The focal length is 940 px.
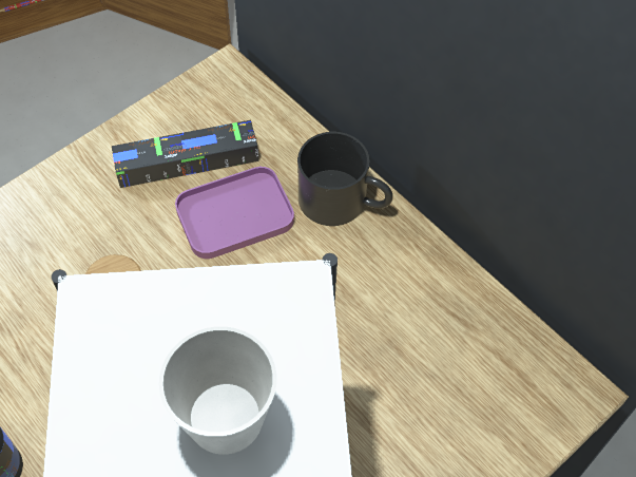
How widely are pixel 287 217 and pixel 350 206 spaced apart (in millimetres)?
86

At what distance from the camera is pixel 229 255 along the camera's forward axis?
116.4cm

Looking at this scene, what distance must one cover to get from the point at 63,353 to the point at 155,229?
0.423 m

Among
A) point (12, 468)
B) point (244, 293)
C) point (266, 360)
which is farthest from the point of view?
point (12, 468)

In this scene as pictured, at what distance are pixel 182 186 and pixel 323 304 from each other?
47.1 centimetres

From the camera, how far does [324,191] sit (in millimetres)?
1126

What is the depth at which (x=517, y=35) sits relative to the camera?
0.895 meters

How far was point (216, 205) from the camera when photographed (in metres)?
1.199

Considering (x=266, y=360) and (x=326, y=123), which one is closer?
(x=266, y=360)

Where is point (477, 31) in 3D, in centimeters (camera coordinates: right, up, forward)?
(15.9, 20.6, 93.8)

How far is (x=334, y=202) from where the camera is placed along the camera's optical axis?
1.143 meters

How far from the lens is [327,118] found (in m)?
1.303

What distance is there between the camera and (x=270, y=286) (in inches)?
31.84

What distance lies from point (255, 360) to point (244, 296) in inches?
4.01

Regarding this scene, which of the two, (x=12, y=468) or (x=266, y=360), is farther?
(x=12, y=468)

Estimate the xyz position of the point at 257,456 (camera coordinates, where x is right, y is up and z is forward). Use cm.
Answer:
(-4.7, -16.9, 73.0)

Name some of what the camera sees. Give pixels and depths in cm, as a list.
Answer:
- mug (335, 170): 123.0 cm
- box (185, 153): 120.1 cm
- cup (218, 387): 75.5 cm

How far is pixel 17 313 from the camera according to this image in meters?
1.117
